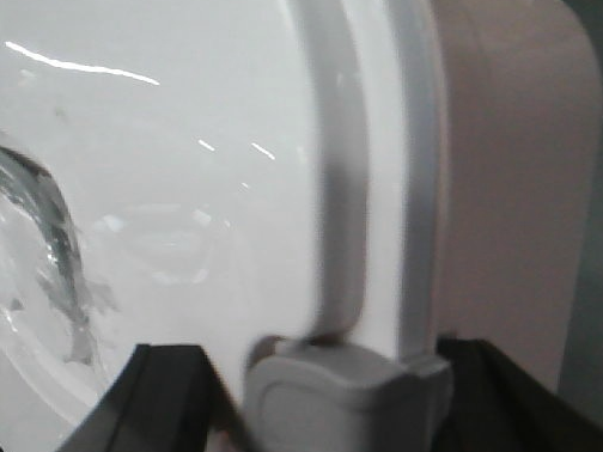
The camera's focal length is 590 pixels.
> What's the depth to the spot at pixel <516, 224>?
116 mm.
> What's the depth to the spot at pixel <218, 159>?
105 mm.
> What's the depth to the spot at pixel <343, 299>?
94 mm.
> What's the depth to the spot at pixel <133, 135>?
107 mm.
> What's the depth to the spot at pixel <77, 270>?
159 mm.
